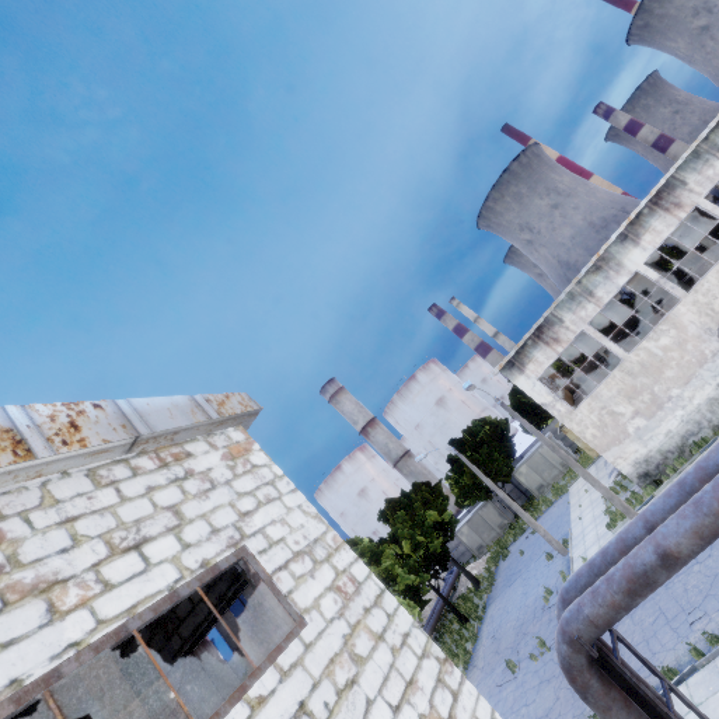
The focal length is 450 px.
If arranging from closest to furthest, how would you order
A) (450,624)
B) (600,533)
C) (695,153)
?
(695,153)
(600,533)
(450,624)

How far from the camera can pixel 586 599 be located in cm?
771

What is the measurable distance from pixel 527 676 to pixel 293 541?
818 inches

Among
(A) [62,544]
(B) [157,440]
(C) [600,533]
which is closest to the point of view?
(A) [62,544]

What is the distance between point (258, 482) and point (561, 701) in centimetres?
1776

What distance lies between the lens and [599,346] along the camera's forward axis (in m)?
27.0

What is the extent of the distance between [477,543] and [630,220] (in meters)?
35.3

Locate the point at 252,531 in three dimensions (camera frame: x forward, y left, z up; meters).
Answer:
(5.27, 1.23, -1.98)

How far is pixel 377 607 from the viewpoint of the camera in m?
5.55

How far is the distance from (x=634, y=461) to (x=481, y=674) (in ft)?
46.2

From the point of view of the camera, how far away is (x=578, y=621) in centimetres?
766

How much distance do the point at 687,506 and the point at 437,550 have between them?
97.8ft

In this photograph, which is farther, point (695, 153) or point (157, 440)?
point (695, 153)

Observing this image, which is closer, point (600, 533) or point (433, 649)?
point (433, 649)

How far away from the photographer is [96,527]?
13.6ft

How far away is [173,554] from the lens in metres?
4.43

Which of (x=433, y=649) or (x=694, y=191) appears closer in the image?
(x=433, y=649)

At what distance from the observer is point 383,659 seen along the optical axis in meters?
4.99

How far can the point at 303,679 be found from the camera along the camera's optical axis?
4251 mm

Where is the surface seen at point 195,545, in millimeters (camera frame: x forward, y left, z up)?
(4653, 1666, -1886)

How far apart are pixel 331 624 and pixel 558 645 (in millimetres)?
5167

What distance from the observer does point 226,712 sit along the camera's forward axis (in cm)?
367

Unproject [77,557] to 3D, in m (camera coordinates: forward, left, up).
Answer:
(3.86, 2.37, -1.66)
